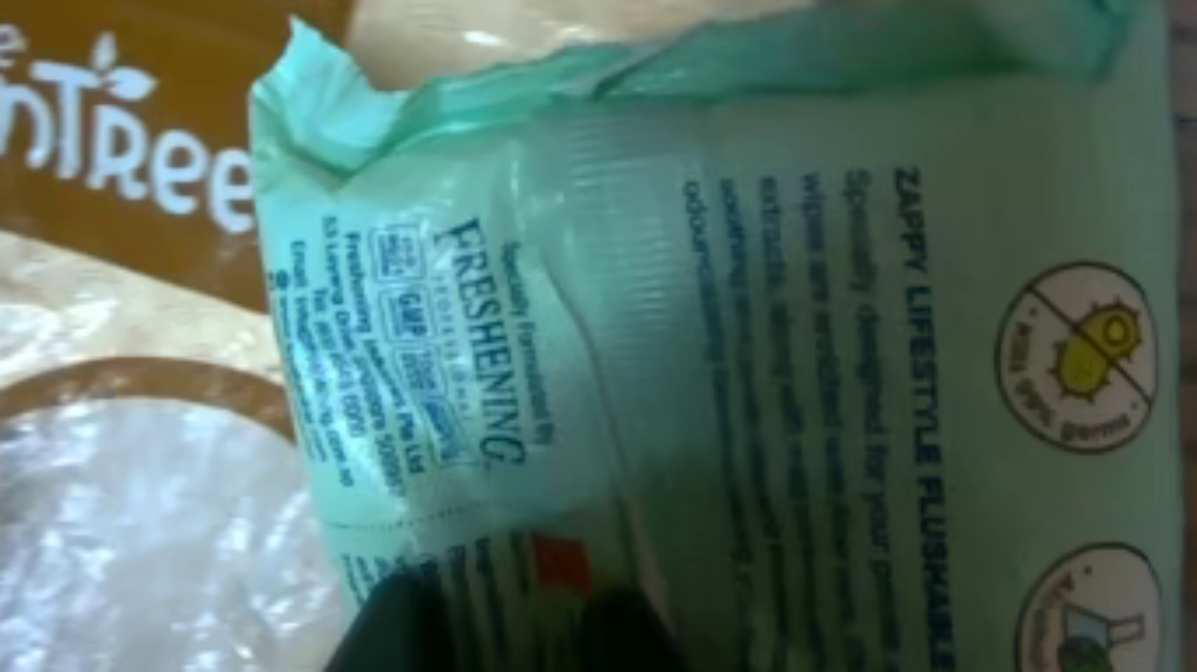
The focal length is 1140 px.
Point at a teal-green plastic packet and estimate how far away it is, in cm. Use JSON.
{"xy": [722, 285], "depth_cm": 8.1}
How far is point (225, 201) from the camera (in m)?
0.12
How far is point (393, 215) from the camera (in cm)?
8.8
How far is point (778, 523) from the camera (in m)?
0.08
